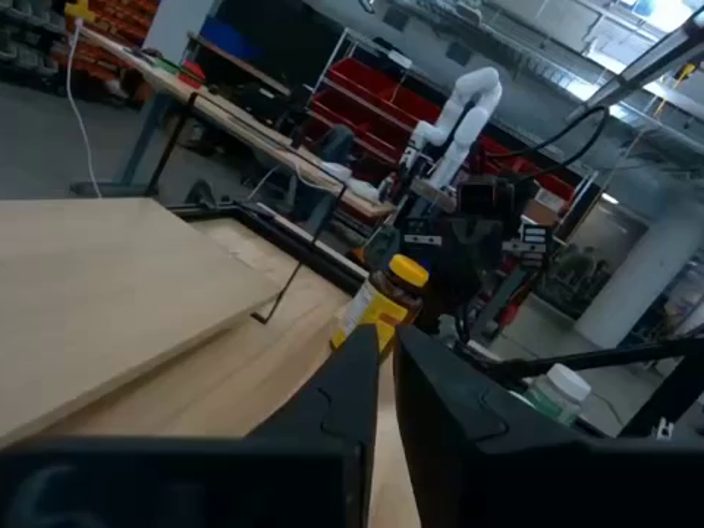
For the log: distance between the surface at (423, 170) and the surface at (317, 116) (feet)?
Approximately 5.6ft.
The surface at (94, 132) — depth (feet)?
Looks like 10.2ft.
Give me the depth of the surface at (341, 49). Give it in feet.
I'd say 12.3ft.
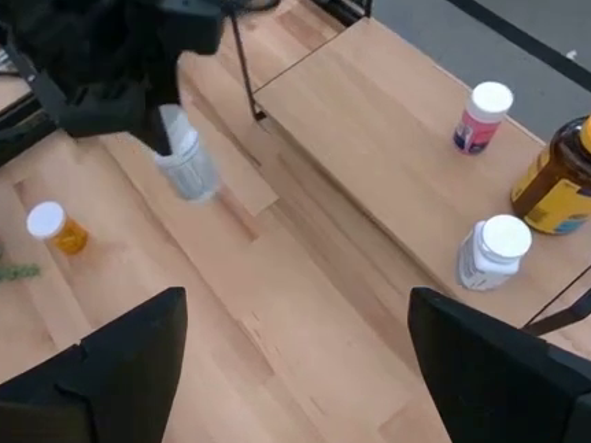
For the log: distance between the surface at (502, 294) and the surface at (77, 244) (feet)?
Approximately 1.6ft.
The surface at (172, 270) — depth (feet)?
Looks like 1.7ft.
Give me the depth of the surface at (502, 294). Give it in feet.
I'd say 1.5ft.
